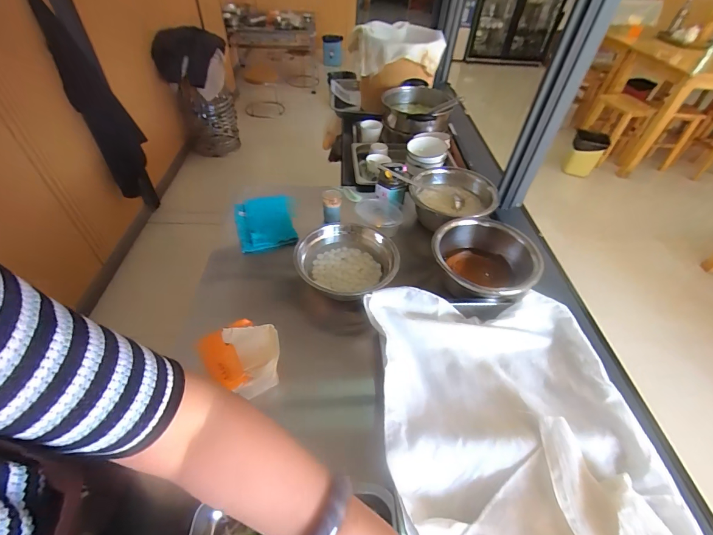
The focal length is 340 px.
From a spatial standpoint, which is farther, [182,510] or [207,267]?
[207,267]

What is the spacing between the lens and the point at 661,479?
0.449 meters

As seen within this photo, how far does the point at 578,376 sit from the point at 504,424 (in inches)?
7.02

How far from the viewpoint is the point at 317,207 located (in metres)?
0.875

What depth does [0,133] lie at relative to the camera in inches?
46.35

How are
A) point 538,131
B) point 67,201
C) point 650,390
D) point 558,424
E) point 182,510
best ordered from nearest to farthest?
point 558,424 → point 182,510 → point 538,131 → point 67,201 → point 650,390

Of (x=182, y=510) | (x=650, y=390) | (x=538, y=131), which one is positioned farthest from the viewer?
(x=650, y=390)

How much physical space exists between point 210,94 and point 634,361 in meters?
3.224

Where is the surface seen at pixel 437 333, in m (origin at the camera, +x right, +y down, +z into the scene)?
(0.145, 0.118, 0.619)

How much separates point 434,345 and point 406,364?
7.1cm

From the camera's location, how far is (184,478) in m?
0.273

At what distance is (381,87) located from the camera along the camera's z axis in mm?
1331

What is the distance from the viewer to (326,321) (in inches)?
30.43

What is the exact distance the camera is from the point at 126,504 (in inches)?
16.13

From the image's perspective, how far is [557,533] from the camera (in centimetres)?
41.0

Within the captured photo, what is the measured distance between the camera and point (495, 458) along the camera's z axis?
18.65 inches

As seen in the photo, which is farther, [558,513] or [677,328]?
[677,328]

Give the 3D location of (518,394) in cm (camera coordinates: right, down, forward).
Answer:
(25.2, 19.8, 53.6)

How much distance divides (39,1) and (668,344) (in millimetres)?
3457

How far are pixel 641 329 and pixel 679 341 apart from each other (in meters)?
0.187

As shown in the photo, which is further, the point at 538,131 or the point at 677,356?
the point at 677,356

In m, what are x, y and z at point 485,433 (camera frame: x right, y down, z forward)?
(0.183, 0.236, 0.489)

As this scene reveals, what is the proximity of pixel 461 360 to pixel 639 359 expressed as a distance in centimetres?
220.2
